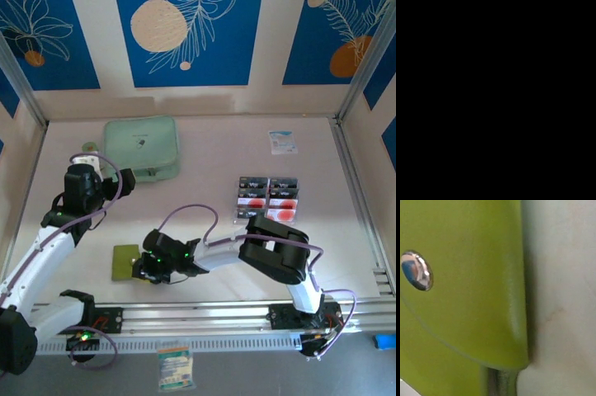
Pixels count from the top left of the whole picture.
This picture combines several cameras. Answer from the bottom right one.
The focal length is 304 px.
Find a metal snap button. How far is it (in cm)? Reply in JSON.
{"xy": [416, 271], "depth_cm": 7.4}
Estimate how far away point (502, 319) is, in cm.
6.4
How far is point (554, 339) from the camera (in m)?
0.070
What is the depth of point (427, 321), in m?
0.082
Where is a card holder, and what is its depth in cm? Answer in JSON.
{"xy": [446, 278], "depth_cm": 6.8}
